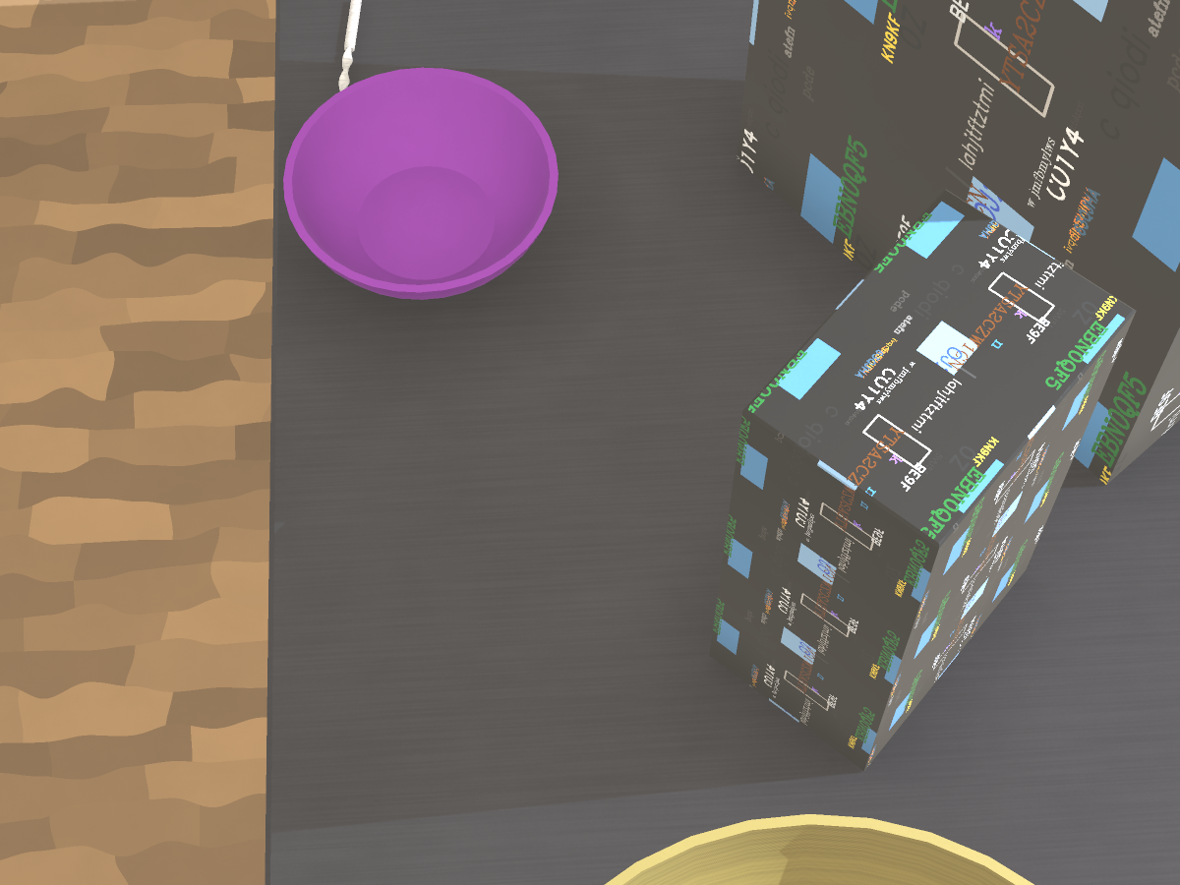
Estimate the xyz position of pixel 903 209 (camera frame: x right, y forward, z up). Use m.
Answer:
(0.106, 0.728, 0.079)

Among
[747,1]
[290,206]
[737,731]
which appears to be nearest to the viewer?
[737,731]

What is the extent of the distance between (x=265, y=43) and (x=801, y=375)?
128.6 cm

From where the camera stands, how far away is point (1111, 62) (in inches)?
23.36

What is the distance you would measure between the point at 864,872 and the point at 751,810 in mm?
68

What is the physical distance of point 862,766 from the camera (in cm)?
68.2

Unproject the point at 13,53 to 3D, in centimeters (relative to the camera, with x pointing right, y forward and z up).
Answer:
(-47.3, 176.5, 31.9)

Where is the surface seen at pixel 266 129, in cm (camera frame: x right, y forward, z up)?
(-26.0, 172.9, 25.2)

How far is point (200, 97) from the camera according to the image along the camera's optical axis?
5.722ft

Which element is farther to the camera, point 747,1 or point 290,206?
point 747,1

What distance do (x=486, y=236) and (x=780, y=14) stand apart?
138 mm

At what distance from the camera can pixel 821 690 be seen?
0.661 meters

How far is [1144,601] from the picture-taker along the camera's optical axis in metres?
0.715

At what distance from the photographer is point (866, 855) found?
61.2 centimetres

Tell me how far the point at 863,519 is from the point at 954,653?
15.1 centimetres

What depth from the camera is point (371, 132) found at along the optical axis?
2.578 ft

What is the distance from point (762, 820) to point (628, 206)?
272 millimetres

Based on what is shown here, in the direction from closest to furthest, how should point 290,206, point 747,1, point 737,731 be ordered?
point 737,731
point 290,206
point 747,1

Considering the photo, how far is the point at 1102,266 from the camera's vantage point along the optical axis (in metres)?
0.657

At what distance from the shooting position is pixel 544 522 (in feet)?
2.387

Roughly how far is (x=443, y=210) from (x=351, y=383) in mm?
77

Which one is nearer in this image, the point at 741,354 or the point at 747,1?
the point at 741,354

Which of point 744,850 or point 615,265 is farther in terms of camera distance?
point 615,265
